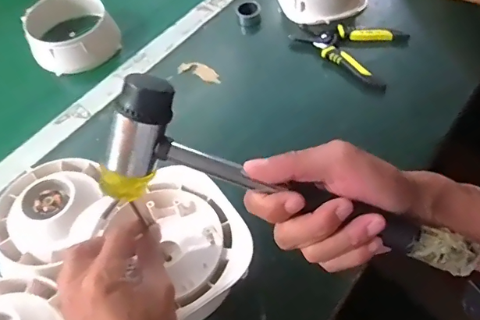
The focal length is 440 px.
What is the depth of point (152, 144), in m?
0.277
